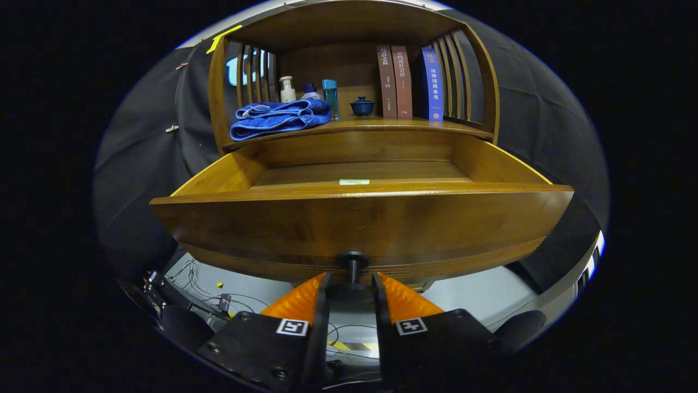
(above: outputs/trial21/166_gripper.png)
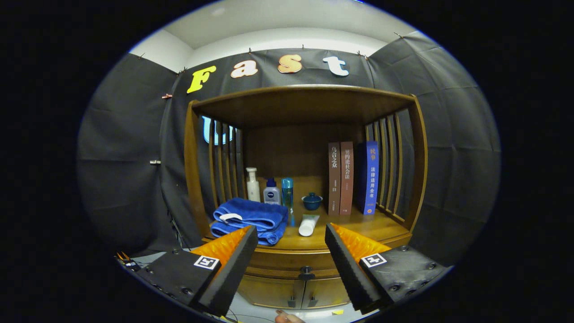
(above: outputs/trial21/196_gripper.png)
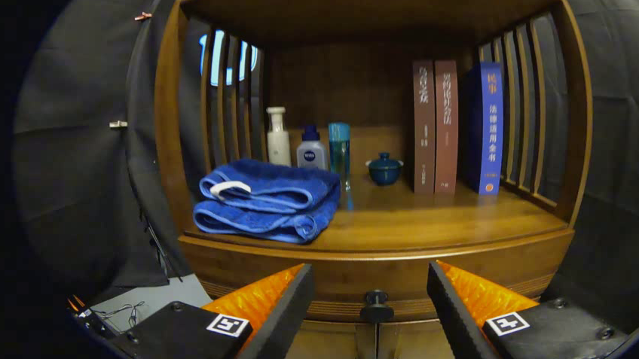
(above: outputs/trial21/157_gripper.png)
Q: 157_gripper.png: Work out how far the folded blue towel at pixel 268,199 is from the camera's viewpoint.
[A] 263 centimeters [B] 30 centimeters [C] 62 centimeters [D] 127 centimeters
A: B
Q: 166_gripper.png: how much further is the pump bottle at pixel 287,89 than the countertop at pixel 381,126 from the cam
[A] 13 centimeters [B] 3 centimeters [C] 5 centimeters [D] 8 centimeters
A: A
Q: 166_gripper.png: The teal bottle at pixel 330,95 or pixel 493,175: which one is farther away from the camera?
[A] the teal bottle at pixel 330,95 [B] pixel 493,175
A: A
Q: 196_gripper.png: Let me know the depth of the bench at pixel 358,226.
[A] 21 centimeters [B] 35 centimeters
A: B
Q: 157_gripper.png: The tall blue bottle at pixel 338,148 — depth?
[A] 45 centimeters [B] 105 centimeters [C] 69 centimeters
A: A
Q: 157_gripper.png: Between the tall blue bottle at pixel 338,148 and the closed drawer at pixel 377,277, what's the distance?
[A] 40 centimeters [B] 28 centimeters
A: B
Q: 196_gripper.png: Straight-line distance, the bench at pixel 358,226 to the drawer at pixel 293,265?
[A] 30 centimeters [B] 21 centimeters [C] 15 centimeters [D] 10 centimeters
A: B
